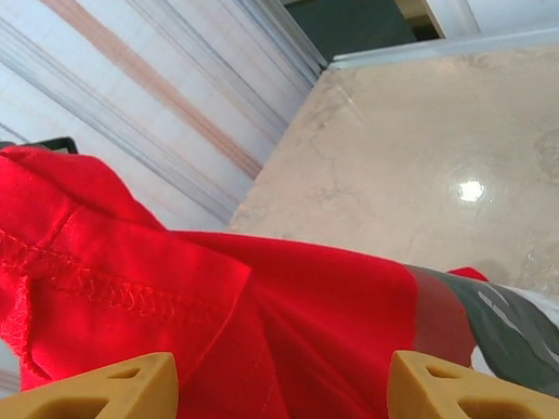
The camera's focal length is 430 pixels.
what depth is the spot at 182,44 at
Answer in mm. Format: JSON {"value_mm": 731}
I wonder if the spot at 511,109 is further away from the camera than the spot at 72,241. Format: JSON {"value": true}
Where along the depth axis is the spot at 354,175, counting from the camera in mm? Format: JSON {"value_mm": 614}
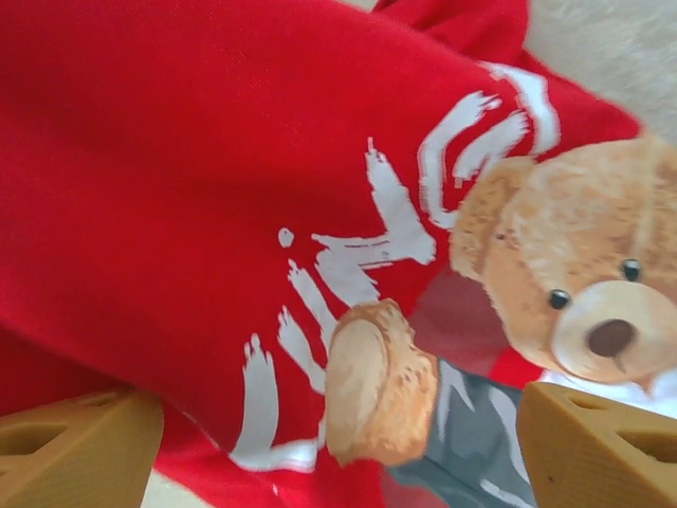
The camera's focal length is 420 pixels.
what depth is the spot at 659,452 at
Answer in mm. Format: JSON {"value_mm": 71}
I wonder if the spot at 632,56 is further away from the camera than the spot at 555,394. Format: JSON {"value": true}
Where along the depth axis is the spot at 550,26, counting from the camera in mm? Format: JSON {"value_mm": 264}
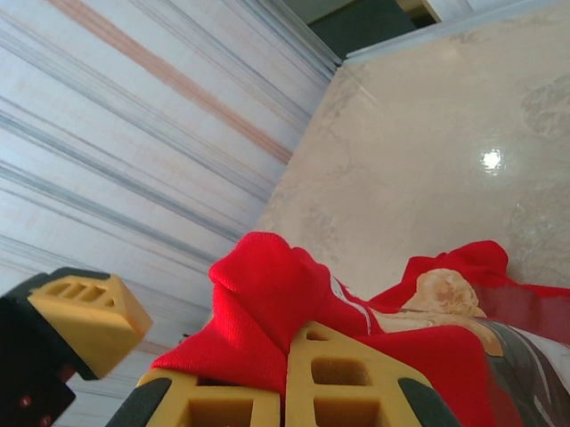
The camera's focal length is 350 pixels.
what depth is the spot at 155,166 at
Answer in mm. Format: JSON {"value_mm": 708}
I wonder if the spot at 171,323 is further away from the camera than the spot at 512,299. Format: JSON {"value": true}
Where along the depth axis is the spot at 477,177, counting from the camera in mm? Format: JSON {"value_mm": 407}
